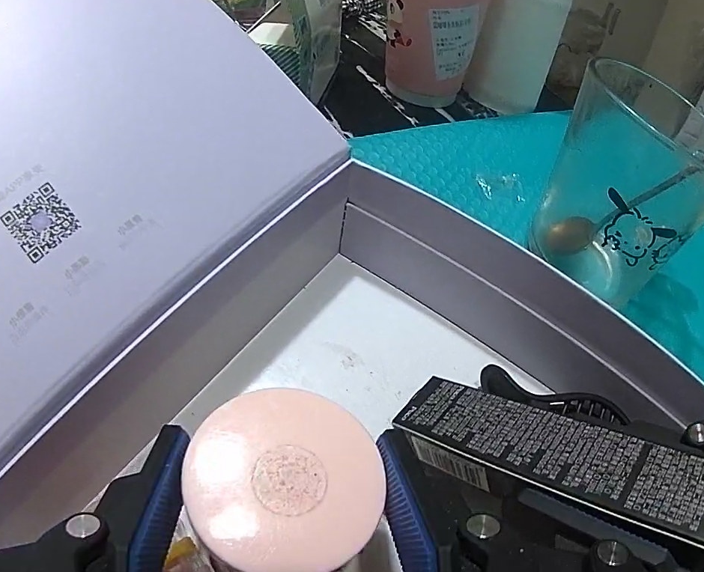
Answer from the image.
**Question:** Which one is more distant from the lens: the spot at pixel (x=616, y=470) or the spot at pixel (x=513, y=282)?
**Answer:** The spot at pixel (x=513, y=282)

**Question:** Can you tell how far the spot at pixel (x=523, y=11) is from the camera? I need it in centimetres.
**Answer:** 28.0 cm

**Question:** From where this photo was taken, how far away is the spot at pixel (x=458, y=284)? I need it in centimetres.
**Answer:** 18.9 cm

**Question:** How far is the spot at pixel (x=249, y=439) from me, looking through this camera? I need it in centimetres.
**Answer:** 10.3 cm

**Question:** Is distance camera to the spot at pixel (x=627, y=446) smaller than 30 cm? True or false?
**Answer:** True

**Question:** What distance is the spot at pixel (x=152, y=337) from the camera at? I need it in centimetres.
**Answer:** 12.5 cm

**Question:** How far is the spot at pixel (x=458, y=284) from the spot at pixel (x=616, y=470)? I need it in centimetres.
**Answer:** 10.2 cm

